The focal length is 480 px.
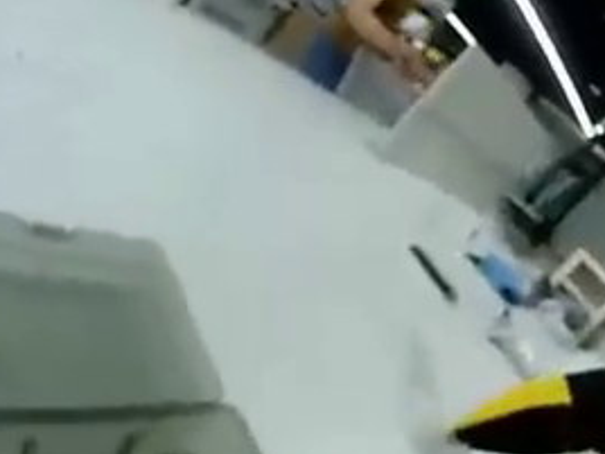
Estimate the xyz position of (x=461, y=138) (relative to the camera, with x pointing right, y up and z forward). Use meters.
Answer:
(0.443, 0.257, 1.299)

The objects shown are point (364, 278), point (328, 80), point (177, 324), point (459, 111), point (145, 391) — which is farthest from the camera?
point (328, 80)

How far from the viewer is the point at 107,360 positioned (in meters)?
0.234

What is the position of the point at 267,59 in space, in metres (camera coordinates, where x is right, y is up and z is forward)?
(-0.107, 0.433, 1.205)

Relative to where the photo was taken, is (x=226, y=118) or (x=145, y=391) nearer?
(x=145, y=391)

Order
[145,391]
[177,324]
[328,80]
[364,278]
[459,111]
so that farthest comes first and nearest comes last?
1. [328,80]
2. [459,111]
3. [364,278]
4. [177,324]
5. [145,391]

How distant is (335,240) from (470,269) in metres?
0.464

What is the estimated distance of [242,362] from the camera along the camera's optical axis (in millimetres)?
329

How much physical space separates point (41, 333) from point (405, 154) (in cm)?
111.0

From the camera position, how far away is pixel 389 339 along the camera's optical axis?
0.489 metres

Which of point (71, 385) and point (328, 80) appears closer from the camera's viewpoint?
point (71, 385)

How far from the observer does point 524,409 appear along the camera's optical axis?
0.143 meters

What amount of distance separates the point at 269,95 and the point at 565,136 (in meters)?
4.556

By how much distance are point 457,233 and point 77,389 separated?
39.99 inches

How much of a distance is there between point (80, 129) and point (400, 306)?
0.416 metres

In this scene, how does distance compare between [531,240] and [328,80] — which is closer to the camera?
[328,80]

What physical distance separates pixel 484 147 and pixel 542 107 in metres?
3.828

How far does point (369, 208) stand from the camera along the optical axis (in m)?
0.795

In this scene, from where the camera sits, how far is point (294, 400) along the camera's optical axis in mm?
330

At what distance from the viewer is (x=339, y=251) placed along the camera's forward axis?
22.92 inches

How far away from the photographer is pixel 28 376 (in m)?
0.195

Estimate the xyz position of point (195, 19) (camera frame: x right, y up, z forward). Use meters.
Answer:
(-0.272, 0.480, 1.036)

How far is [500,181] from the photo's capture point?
5.201 feet
